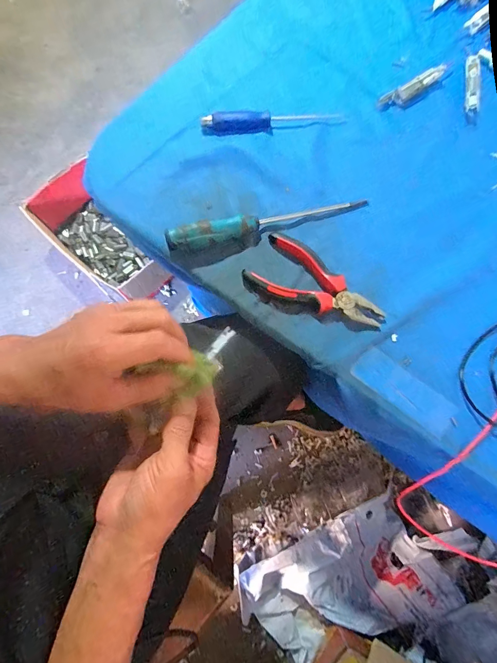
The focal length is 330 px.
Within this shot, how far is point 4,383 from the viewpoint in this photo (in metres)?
0.25

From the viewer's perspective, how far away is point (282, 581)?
785 mm

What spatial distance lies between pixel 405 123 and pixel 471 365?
1.117 ft

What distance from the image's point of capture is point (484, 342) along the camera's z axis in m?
0.38

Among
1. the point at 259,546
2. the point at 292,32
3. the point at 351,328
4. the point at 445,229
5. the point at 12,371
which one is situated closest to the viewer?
the point at 12,371

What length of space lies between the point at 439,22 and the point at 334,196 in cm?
36.8

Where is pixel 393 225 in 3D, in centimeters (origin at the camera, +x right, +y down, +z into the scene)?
(18.0, -13.1, 41.3)

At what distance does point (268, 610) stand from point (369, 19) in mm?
1197

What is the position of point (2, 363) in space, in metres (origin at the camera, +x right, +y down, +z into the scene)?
(-0.189, 0.025, 0.255)

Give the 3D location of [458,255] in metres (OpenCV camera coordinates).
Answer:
(0.254, -0.092, 0.403)

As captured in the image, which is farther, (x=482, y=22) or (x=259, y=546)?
(x=259, y=546)

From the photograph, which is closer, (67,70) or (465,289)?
(465,289)

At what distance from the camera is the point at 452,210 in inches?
16.68

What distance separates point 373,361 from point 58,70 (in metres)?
1.59

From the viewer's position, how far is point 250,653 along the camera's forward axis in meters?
0.81

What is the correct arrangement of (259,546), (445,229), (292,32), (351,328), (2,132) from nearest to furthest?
(351,328) → (445,229) → (292,32) → (259,546) → (2,132)

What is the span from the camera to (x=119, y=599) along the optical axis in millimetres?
246

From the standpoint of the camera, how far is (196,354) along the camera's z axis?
296 mm

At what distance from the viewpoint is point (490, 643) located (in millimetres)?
690

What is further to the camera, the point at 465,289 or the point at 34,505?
the point at 465,289

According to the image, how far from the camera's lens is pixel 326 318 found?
0.38m

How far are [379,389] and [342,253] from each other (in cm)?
16.7

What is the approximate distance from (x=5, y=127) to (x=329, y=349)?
1.46 metres
